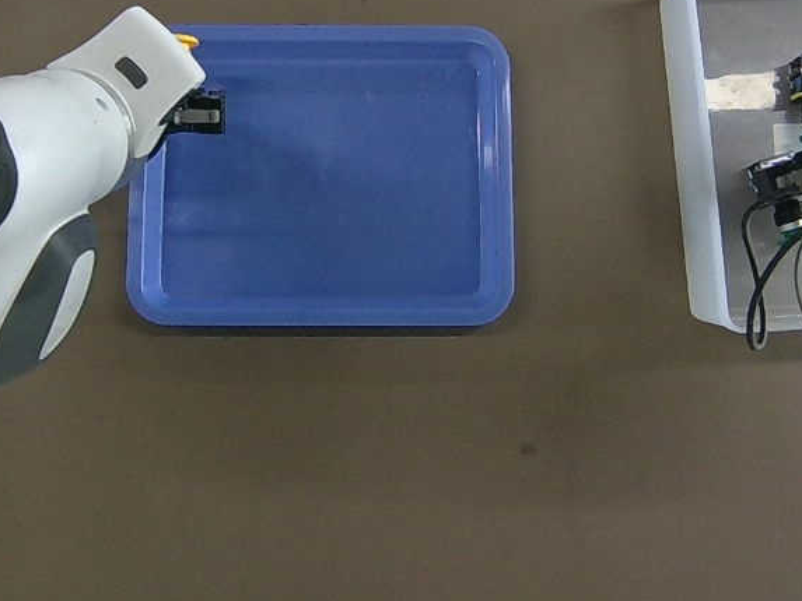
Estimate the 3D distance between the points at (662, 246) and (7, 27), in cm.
64.0
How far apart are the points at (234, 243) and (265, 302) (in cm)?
6.2
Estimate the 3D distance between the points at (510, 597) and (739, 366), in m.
0.287
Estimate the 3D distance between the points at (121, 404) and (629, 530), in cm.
46.2
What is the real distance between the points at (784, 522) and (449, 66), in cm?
50.4
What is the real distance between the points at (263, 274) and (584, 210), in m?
0.300
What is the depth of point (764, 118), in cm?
89.1
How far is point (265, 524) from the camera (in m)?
0.840
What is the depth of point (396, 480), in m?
0.849
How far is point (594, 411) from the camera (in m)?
0.855
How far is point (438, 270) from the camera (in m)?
0.868
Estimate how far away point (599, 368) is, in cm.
85.8
